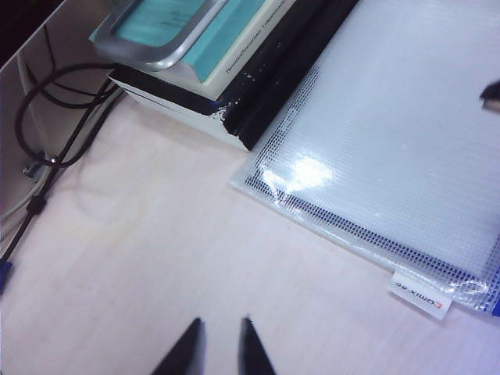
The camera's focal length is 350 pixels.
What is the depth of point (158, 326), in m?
0.313
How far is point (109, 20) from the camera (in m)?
0.392
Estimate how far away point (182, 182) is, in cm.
38.1
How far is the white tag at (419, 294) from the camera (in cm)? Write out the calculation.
Real size ≈ 1.5 cm
Endpoints: (414, 305), (424, 285)
Size in pixels = √((424 − 414)² + (305 − 285)²) = 22 px
Distance = focal length × real size / size in pixels = 350 × 1.5 / 22 = 23.9 cm
